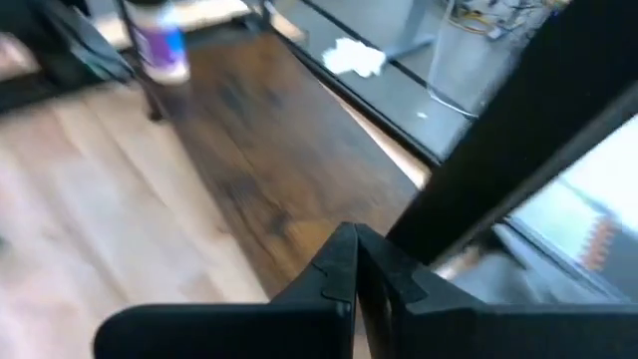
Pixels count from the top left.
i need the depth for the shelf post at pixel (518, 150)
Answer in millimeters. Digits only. 61
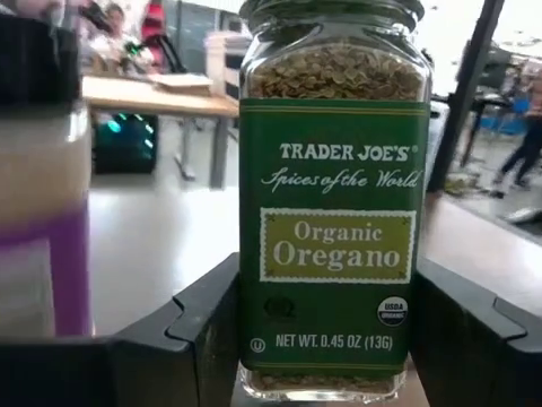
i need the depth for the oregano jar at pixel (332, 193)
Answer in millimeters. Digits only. 76
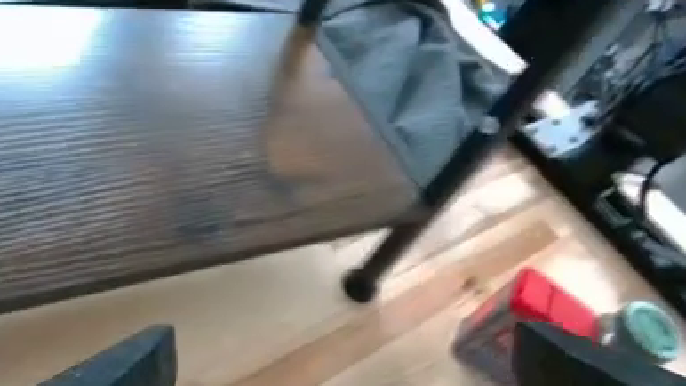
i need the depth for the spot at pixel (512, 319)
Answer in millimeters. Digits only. 418
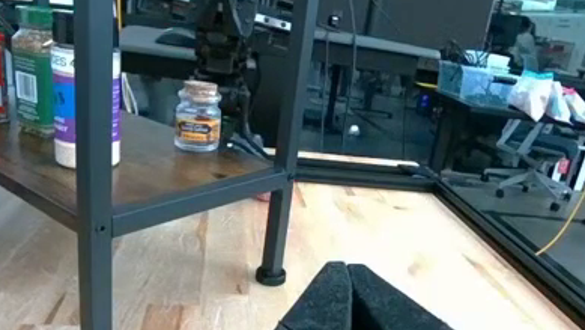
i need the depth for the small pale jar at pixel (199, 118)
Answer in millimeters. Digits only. 459
